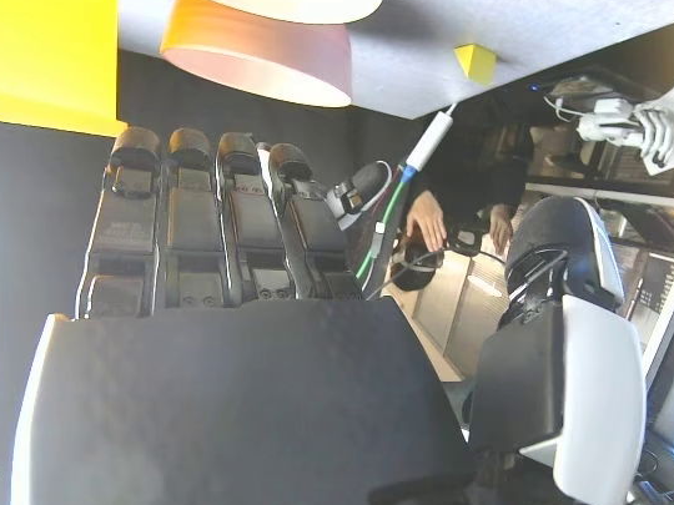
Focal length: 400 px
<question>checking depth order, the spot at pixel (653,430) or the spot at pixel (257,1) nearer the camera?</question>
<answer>The spot at pixel (257,1)</answer>
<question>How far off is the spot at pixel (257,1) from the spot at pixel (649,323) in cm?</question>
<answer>189 centimetres</answer>
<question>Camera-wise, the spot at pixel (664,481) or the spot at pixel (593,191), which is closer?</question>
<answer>The spot at pixel (664,481)</answer>
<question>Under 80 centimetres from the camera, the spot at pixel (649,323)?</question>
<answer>No</answer>
